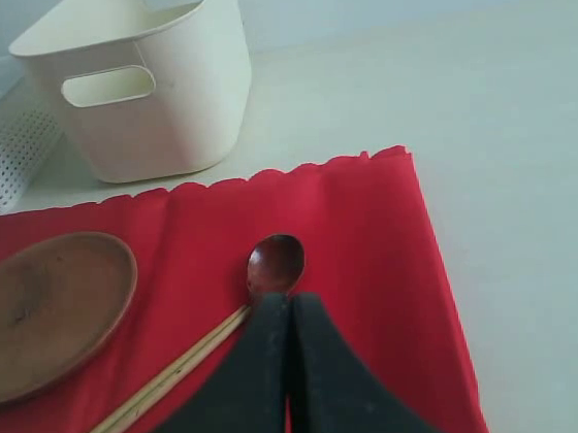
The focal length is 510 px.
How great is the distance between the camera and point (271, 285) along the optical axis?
0.35m

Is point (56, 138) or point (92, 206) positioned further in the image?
point (56, 138)

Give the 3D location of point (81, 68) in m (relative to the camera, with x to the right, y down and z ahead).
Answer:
(-0.166, -0.118, 0.402)

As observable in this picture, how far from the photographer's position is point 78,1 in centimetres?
54.0

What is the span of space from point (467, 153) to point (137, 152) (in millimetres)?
288

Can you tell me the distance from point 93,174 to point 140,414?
0.889ft

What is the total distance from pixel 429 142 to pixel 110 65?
27.2 cm

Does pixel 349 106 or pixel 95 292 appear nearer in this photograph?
pixel 95 292

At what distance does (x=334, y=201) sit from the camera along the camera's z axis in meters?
0.40

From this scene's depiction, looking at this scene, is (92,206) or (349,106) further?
(349,106)

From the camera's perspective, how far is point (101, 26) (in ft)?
1.87

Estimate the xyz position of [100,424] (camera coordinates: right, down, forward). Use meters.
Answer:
(-0.106, 0.117, 0.296)

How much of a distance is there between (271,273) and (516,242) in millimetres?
163

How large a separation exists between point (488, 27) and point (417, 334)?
434mm

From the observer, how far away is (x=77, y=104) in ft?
1.42

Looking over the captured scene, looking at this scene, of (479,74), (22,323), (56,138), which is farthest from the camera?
(56,138)

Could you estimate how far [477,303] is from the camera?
12.18 inches

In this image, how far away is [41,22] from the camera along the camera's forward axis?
0.48 m

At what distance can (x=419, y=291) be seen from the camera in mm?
314

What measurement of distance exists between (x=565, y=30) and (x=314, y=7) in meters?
0.29

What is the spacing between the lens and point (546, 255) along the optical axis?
12.78 inches

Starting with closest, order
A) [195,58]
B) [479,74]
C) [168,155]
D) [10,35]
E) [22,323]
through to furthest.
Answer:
[22,323] → [195,58] → [168,155] → [479,74] → [10,35]

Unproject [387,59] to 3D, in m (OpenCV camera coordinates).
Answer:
(0.113, -0.180, 0.574)
